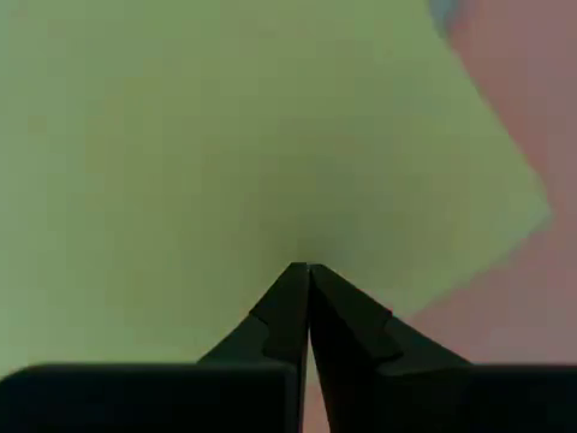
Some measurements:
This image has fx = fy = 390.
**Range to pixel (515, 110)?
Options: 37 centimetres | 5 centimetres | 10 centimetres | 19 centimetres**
10 centimetres

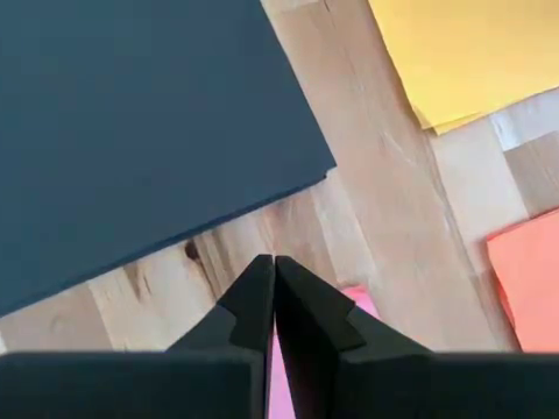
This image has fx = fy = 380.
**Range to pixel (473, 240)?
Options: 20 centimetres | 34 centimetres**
20 centimetres

